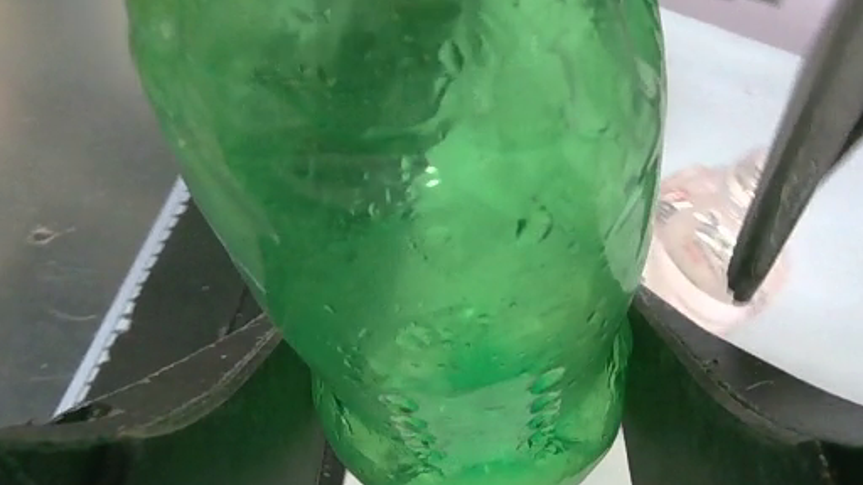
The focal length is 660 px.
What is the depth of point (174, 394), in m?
0.083
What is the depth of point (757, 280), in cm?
12.4
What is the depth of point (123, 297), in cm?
39.8
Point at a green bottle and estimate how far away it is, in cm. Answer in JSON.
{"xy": [395, 17], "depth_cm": 5.9}
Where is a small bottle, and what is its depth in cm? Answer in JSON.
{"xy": [702, 207], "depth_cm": 31.8}
